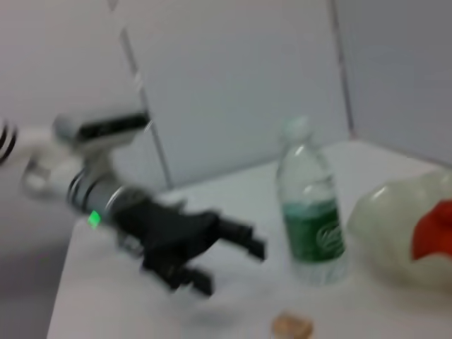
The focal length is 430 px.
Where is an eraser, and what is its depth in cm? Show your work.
Pixel: (293, 325)
Edges: (271, 325), (313, 325)
Span in pixels = 313 - 271 = 42 px
Actual span ≈ 3.7 cm
Distance = focal length * actual span / span in pixels = 430 * 3.7 / 42 = 37.9 cm
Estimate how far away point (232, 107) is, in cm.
85.0
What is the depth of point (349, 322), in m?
0.388
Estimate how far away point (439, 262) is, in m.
0.350
